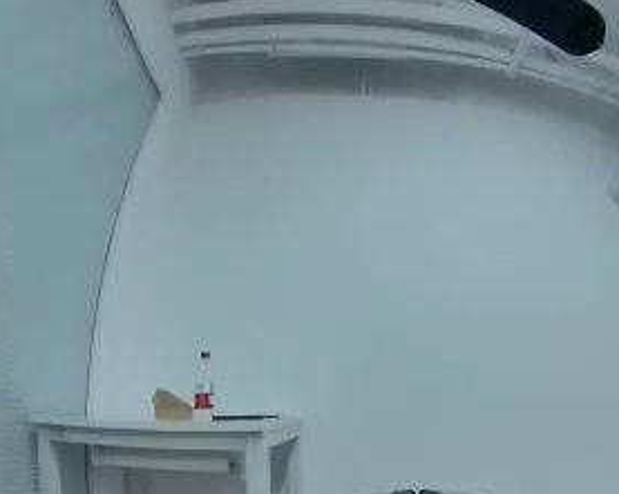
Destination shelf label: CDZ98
Operator: What's the range from the camera to the white table located at (173,439) in metres? Format: JSON
Robot: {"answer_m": 0.83}
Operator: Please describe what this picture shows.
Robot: A white table with a few items on it stands against a plain pale wall, with white rails running across the top of the view.
Operator: What's the depth to pixel (412,457) in metres? Format: JSON
Robot: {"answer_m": 1.17}
Operator: I'd like the distance from the camera to the small bottle located at (204,383). In metres, please. Format: JSON
Robot: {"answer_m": 1.09}
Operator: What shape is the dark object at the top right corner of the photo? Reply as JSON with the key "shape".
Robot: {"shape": "long with a rounded end"}
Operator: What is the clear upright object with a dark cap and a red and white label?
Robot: It is a plastic bottle.
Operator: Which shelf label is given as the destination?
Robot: Shelf label CDZ98
